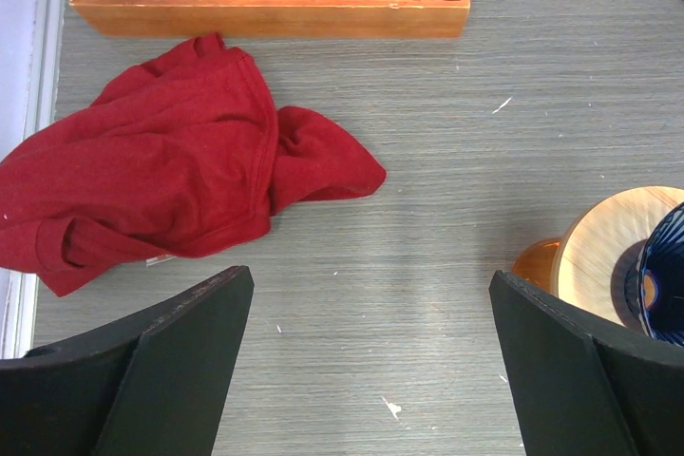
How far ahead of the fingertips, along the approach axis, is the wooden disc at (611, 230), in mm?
66
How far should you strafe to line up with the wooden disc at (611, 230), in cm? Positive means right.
13.6
